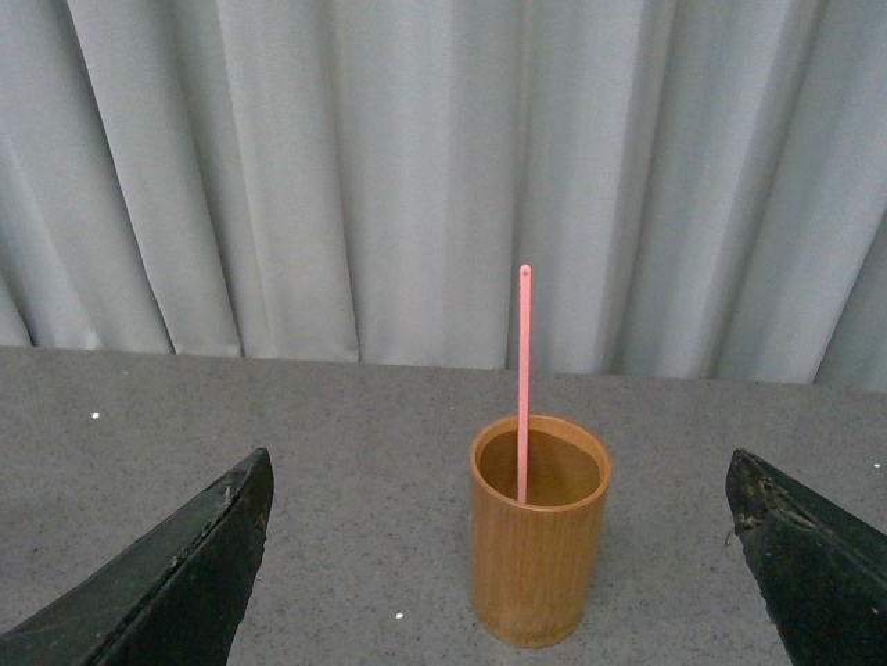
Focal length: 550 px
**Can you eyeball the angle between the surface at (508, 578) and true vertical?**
1°

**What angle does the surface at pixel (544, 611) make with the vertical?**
0°

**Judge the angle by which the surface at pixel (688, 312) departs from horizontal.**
90°

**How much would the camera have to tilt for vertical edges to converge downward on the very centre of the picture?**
60°

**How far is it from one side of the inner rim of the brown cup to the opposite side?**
7.4 cm

